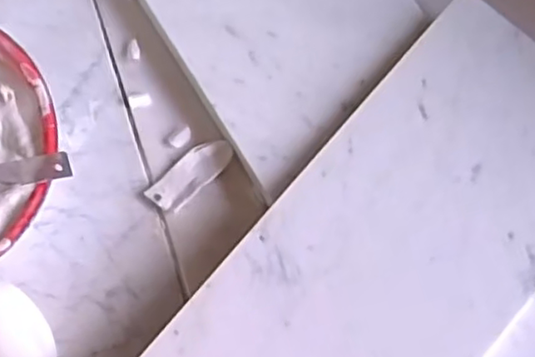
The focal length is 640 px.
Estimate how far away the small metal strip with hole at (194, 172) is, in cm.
41.4
